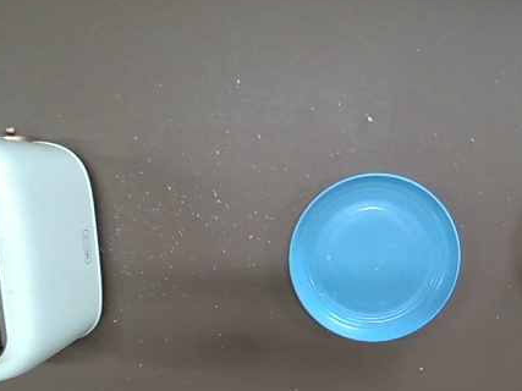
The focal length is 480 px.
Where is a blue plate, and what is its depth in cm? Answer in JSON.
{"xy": [374, 251], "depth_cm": 56.3}
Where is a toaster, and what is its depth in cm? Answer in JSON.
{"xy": [12, 186], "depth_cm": 40.3}
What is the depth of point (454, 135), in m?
0.547
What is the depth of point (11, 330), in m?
0.415
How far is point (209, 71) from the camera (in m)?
0.531
